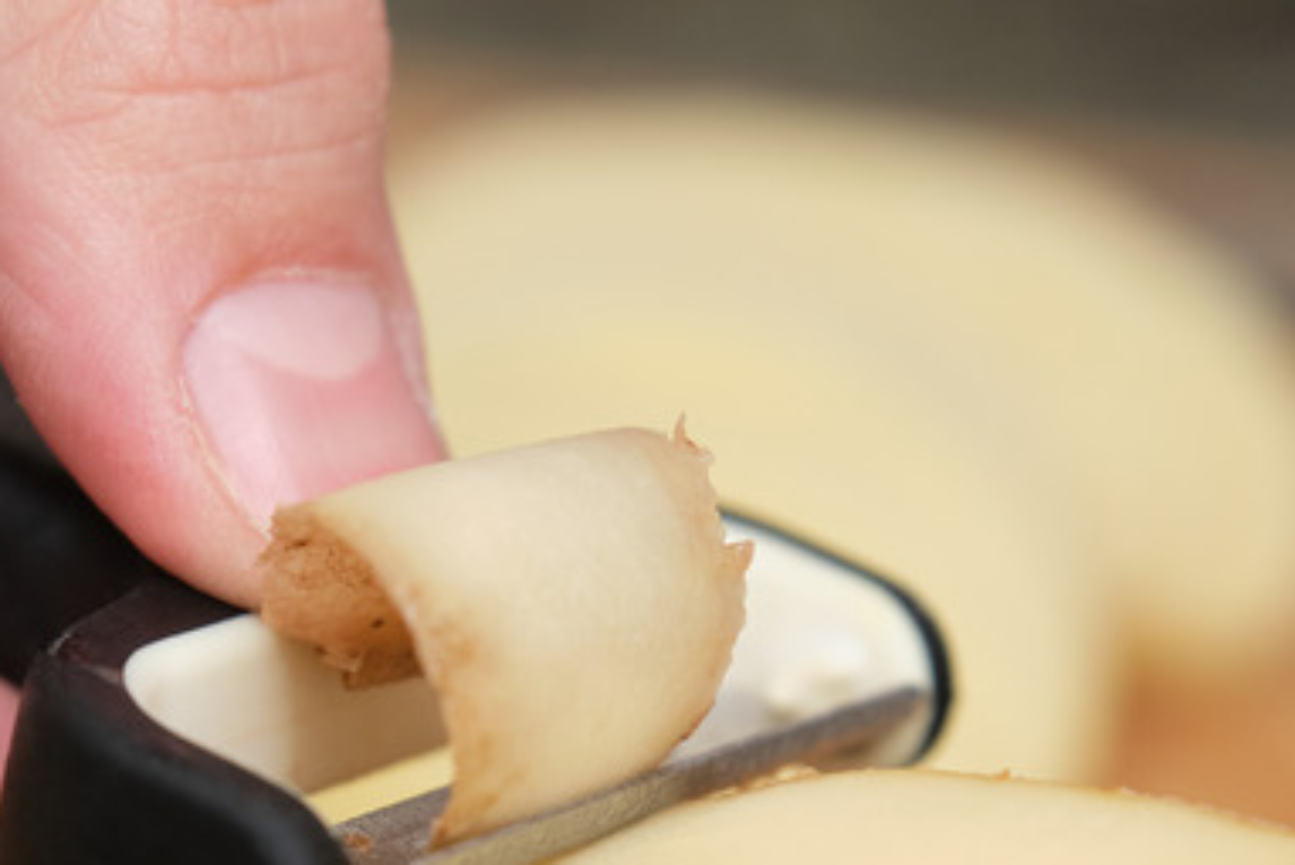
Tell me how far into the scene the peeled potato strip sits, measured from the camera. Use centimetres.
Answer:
22.4 cm
